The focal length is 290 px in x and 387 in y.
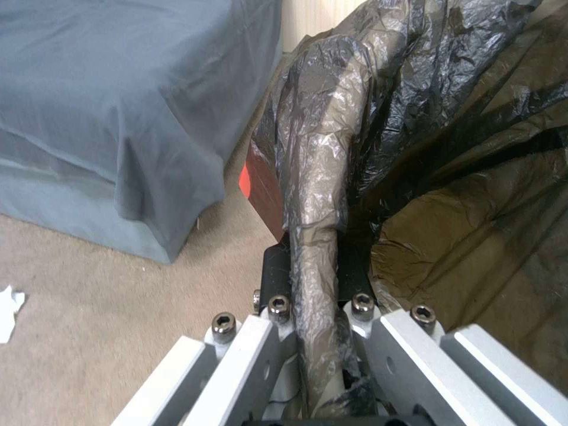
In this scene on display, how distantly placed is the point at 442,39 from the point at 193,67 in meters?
0.413

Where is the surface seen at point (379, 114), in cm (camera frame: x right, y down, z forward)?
(4.6, -3.7, 13.9)

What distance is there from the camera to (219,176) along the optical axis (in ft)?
1.613

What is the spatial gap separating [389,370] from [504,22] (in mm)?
124

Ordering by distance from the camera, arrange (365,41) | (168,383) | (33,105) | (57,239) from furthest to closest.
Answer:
1. (57,239)
2. (33,105)
3. (365,41)
4. (168,383)

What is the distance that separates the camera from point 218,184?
1.593 ft

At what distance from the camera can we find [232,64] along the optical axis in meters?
0.576

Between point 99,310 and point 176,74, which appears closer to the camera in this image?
point 176,74

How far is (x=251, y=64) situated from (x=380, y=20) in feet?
1.919

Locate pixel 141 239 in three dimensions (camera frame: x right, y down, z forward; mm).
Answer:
(-273, 34, 556)

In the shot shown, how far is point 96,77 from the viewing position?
0.404 metres

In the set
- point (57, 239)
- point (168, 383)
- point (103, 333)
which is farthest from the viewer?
point (57, 239)

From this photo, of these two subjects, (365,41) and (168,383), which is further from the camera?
(365,41)

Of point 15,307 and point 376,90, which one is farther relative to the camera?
point 15,307

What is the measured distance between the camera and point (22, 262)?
623 mm

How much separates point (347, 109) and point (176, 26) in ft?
1.572

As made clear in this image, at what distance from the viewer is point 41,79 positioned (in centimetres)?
40.6

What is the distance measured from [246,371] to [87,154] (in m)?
0.446

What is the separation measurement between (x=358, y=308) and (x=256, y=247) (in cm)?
51.6

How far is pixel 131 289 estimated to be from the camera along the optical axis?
57.3 centimetres

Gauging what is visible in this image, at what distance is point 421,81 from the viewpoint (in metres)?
0.136

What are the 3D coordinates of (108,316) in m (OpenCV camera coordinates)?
(-0.330, 0.143, 0.545)

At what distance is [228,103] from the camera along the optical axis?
0.576 m
